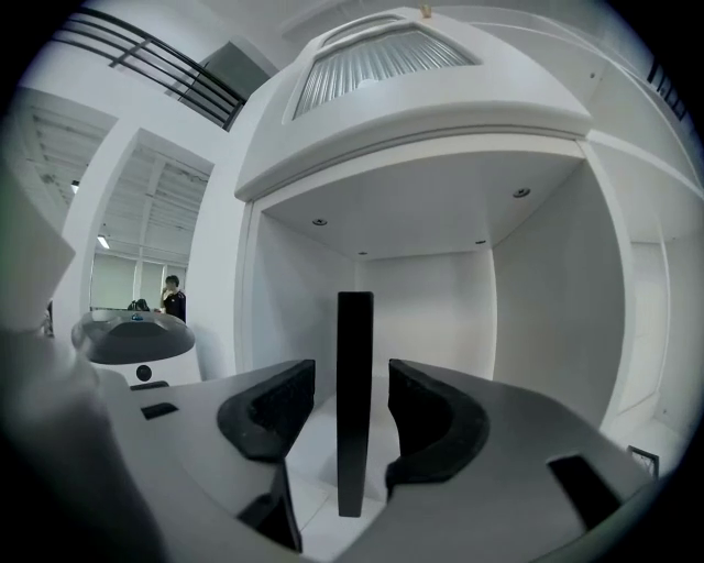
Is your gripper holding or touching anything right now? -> A dark, upright bar stands between your jaws, but it isn't clear whether they are touching it.
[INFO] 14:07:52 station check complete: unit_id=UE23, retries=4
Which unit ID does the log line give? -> UE23
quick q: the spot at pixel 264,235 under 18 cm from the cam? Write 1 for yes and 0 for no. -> 1
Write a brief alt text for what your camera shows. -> Robot gripper facing white shelving
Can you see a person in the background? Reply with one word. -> Yes
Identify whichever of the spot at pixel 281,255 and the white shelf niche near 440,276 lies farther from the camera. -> the white shelf niche near 440,276
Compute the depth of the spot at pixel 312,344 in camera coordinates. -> approx. 19.5 cm
